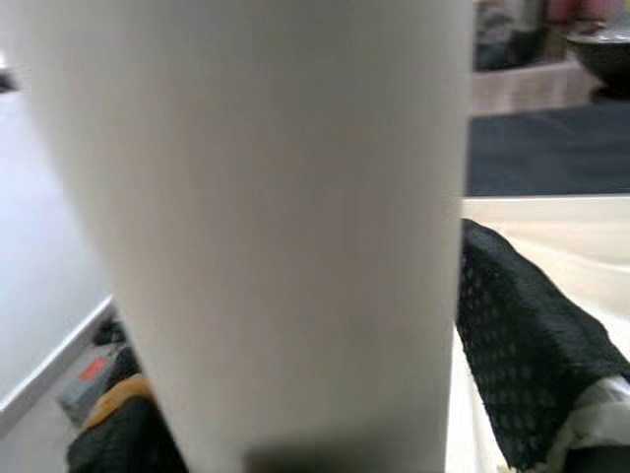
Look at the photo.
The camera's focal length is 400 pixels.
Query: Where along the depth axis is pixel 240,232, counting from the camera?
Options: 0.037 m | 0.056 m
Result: 0.056 m
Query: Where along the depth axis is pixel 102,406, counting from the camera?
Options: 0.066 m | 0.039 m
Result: 0.066 m
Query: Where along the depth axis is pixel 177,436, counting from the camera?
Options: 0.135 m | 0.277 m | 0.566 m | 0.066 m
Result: 0.066 m
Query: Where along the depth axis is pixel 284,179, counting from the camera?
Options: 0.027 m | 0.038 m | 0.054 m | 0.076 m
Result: 0.054 m
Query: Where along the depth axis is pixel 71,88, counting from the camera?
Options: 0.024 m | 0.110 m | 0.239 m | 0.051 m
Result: 0.051 m
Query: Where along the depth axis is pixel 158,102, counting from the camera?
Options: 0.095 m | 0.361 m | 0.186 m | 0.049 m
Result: 0.049 m
